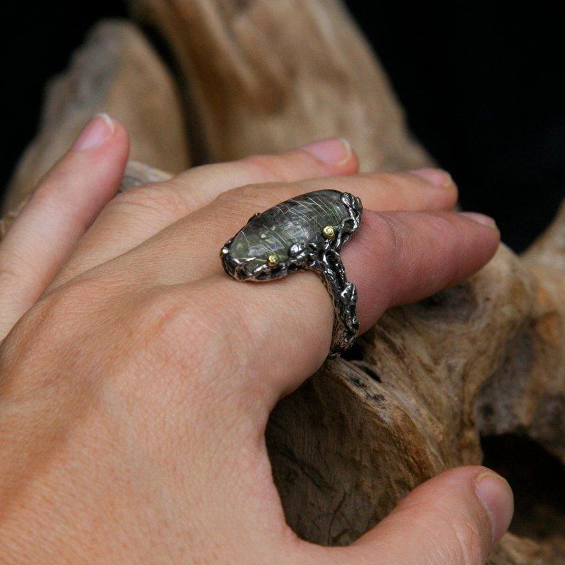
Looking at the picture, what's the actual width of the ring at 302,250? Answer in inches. 0.9 inches
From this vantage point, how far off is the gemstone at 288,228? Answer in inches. 9.0 inches
